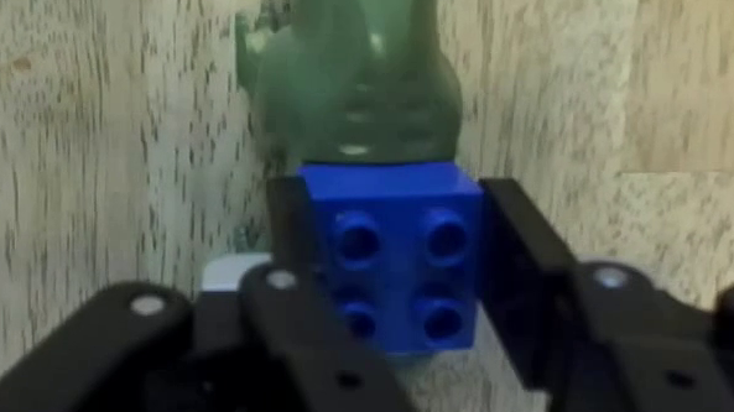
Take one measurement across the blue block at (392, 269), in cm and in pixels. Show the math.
Real span ≈ 3.4 cm
Edge pixels: (390, 166), (394, 352)
Span in the image = √((394 - 390)² + (352 - 166)²) = 186 px
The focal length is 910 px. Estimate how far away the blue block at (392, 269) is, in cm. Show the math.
Distance = focal length · real span / span in the image = 910 · 3.4 / 186 = 16.6 cm
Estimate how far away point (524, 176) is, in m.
0.246
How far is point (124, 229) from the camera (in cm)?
23.4
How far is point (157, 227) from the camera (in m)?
0.235
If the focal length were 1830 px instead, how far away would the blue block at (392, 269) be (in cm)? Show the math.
Distance = focal length · real span / span in the image = 1830 · 3.4 / 186 = 33.5 cm
